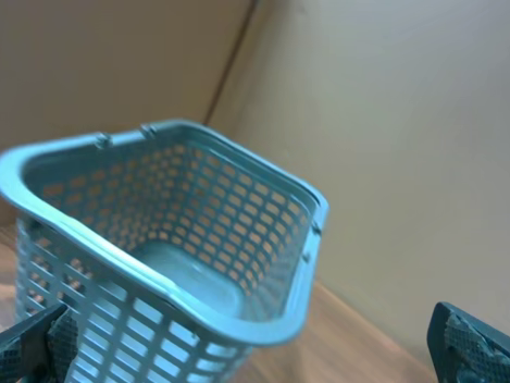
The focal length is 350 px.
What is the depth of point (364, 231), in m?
0.870
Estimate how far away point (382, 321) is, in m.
0.876
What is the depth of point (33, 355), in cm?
7.8
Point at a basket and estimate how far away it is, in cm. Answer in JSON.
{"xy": [171, 226], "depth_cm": 70.8}
